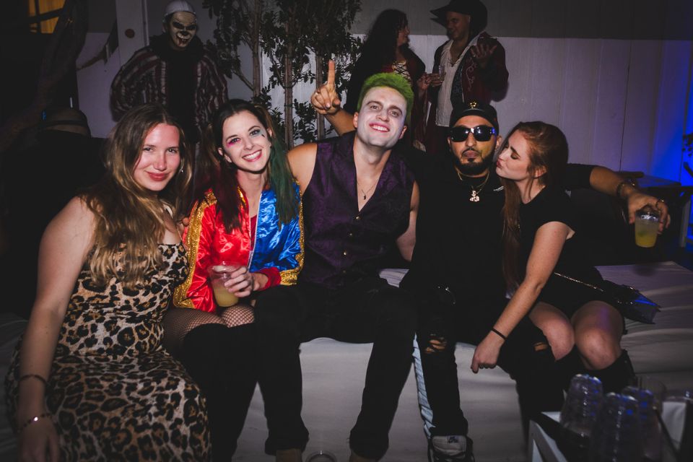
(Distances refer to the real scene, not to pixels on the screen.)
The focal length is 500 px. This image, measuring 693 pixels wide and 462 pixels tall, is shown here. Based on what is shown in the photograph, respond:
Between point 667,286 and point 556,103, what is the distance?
3666 millimetres

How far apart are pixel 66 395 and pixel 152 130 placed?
0.93m

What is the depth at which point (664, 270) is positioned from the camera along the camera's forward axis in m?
2.88

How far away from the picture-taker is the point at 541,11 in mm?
5551

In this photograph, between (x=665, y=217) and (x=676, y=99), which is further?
(x=676, y=99)

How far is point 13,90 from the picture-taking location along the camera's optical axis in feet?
16.3

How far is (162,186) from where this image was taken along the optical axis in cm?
189

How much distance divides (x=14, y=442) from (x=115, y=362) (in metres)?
0.52

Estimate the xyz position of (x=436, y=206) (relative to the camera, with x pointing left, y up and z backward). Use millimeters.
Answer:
(-406, 113, -2281)

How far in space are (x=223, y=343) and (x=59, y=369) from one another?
1.70 feet

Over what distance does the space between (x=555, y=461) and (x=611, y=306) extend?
3.38 feet

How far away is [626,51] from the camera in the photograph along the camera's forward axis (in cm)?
571

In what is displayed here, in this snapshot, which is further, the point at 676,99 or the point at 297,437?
the point at 676,99

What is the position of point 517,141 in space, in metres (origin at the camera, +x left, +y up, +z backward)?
(-0.73, 0.38, -2.15)

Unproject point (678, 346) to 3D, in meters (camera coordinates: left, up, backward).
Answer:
(-1.37, -0.48, -2.09)

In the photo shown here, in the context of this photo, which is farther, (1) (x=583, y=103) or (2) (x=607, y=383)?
(1) (x=583, y=103)

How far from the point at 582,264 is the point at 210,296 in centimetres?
159

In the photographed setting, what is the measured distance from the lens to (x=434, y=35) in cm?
544

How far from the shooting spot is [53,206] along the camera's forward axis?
231 centimetres

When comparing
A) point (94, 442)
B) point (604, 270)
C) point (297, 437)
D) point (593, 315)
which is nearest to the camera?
point (94, 442)

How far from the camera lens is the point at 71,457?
1452 mm

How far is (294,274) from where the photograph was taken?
224cm

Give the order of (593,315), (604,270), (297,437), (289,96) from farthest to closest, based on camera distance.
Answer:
(289,96), (604,270), (593,315), (297,437)
